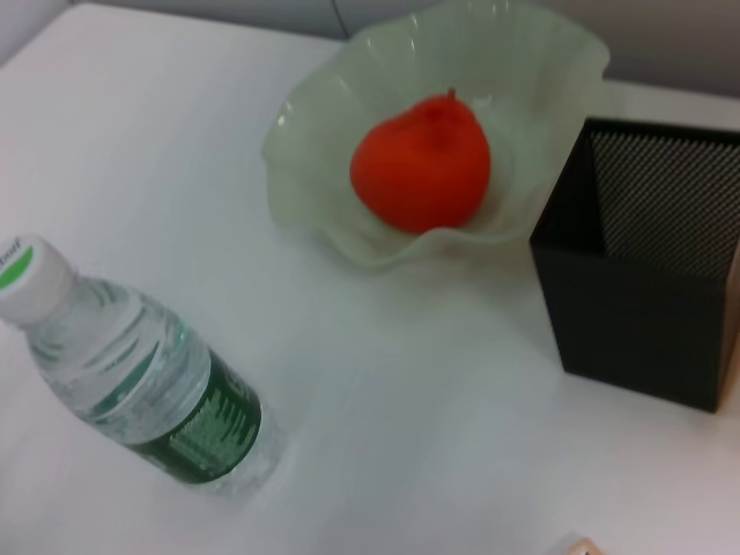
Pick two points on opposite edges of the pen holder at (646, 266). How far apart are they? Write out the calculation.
Actual span ≈ 12.1 cm
Opposite edges: (626, 388), (648, 123)
Apparent span = √((648 − 626)² + (388 − 123)²) = 266 px
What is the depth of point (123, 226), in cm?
53.2
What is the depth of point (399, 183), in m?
0.393
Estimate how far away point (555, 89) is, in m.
0.432
